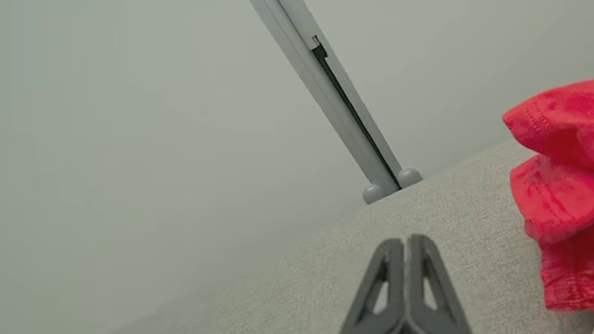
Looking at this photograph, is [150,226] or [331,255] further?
[150,226]

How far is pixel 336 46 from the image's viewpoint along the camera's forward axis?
0.743m

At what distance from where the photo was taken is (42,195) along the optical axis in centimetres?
96.3

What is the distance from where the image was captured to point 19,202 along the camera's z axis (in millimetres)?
976

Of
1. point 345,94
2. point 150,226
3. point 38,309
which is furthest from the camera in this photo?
point 38,309

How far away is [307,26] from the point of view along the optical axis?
0.741 meters

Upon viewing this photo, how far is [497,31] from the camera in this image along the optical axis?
67.6cm

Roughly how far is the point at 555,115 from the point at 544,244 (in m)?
0.061

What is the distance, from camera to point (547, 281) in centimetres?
20.0

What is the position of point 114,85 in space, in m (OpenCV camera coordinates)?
(-0.288, -0.129, 0.842)

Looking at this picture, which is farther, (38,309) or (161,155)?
(38,309)

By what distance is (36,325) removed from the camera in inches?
44.34

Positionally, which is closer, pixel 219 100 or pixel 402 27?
pixel 402 27

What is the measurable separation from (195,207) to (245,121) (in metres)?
0.205

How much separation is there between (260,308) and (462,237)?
0.197 meters

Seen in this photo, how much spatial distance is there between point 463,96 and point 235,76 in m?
0.368

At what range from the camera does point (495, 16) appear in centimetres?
66.8

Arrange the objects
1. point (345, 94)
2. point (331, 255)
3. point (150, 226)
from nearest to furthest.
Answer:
point (331, 255) < point (345, 94) < point (150, 226)

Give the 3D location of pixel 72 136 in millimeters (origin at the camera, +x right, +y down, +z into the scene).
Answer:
(-377, -49, 897)

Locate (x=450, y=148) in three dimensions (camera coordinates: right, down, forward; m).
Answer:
(0.258, -0.035, 0.767)

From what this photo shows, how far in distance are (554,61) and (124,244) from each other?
0.852 m

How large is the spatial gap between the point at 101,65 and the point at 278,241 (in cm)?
41.2

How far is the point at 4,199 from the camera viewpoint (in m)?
0.980
